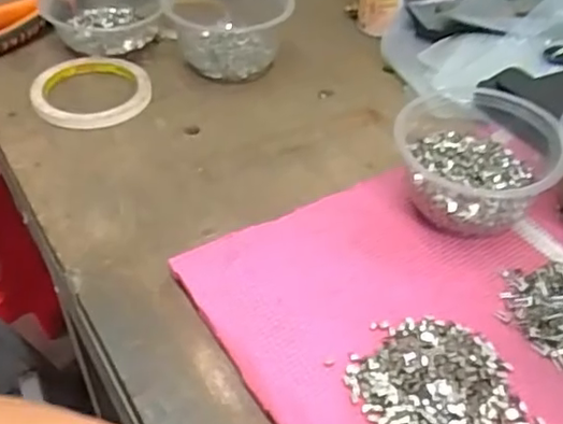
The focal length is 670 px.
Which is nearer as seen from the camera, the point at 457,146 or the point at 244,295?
the point at 244,295

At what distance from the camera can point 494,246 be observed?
1.491 feet

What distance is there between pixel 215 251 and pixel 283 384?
0.10 meters

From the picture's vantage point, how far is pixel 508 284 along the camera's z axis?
42.8 centimetres

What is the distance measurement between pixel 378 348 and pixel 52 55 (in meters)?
0.42

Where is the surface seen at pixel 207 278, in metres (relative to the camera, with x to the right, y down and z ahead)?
(-0.046, 0.041, 0.424)

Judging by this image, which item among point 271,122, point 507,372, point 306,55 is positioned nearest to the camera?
point 507,372

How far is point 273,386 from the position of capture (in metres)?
0.38

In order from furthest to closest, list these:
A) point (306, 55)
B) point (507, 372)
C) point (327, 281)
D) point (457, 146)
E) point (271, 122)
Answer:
point (306, 55), point (271, 122), point (457, 146), point (327, 281), point (507, 372)

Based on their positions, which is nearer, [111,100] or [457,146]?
[457,146]

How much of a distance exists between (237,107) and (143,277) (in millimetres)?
198

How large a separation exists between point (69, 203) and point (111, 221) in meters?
0.03

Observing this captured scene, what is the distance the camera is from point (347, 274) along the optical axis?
1.410 ft

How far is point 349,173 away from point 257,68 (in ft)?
0.52

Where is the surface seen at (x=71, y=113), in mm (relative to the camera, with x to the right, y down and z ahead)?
(-169, -79, 551)

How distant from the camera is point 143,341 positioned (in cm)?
40.8

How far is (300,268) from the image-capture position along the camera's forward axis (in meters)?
0.43

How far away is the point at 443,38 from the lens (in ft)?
2.13

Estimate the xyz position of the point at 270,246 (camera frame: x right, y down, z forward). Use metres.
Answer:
(-0.007, 0.023, 0.447)

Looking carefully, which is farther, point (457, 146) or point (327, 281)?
point (457, 146)

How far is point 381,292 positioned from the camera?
0.42m

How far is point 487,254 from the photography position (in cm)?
45.0

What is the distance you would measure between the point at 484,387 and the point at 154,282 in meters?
0.21
